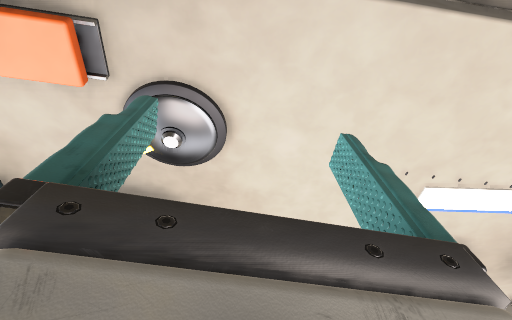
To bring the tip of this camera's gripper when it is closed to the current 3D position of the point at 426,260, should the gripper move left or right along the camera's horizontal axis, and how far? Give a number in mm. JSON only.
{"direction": "right", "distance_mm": 47}

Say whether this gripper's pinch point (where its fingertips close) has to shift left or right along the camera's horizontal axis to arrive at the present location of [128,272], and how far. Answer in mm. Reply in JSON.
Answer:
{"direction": "left", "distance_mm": 18}

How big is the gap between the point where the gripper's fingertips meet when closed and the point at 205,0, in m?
0.203

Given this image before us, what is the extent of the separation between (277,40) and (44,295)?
0.338 m

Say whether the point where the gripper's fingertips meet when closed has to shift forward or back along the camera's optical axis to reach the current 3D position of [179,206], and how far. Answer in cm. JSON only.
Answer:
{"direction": "back", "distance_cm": 11.2}

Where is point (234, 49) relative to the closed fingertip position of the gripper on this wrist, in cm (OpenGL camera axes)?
(-2.1, 11.2, -16.3)

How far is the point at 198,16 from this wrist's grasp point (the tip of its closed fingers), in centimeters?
20.5

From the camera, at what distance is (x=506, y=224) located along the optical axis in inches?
22.46

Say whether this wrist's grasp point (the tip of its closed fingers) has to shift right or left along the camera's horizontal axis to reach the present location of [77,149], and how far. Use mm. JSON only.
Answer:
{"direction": "left", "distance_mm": 59}

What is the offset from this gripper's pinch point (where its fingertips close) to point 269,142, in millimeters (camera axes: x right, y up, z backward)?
(24, 10, -258)

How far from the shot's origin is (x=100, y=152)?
10.8 cm

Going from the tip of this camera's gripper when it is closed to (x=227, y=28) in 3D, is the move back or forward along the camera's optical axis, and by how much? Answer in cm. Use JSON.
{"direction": "forward", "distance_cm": 14.7}

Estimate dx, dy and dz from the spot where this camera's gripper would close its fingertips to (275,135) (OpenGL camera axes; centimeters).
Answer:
(3.3, 1.9, -24.9)

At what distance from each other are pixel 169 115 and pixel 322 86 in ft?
0.652

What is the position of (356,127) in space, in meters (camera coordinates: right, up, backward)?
(0.141, 0.046, -0.421)

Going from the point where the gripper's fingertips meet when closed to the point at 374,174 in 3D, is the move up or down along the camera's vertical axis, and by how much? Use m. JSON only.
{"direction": "down", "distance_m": 0.023}

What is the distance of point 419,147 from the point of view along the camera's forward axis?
444 millimetres

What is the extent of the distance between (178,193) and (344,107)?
31.3 centimetres

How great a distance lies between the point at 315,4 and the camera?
31.3 centimetres

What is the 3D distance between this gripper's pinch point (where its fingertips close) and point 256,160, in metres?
0.285
